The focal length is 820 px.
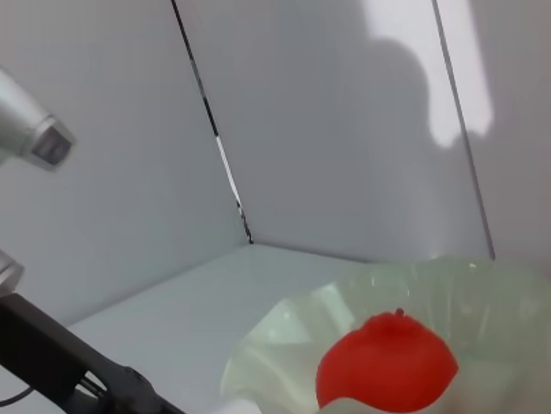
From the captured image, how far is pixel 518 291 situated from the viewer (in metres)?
0.56

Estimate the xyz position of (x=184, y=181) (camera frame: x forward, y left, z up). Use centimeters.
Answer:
(97.0, 10.6, 3.0)

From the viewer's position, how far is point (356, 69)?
28.35 inches

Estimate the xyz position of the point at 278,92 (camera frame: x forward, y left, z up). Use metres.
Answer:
(0.836, -0.003, 0.115)

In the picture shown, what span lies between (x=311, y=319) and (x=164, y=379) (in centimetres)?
15.7

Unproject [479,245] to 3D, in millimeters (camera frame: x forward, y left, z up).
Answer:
(675, -167, -31)

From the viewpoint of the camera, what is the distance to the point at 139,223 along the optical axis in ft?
3.11

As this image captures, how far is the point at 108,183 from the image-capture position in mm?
925

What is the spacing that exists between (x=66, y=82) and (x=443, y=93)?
1.428 feet

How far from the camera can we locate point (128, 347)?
789 mm

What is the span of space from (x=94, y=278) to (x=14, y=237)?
9.9cm

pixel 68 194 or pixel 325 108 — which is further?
pixel 68 194

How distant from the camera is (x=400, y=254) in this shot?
0.77m

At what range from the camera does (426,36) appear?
636 millimetres

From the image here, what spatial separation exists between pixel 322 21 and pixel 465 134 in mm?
177

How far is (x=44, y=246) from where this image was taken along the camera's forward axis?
2.942 feet

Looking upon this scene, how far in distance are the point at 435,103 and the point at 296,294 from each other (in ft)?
0.80

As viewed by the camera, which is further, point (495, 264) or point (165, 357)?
point (165, 357)

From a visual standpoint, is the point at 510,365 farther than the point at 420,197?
No

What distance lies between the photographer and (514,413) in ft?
1.62

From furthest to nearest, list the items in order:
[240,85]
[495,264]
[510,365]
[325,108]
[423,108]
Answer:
1. [240,85]
2. [325,108]
3. [423,108]
4. [495,264]
5. [510,365]

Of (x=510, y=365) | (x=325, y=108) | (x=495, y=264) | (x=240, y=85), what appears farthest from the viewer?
(x=240, y=85)

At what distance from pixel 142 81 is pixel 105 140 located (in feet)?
0.26
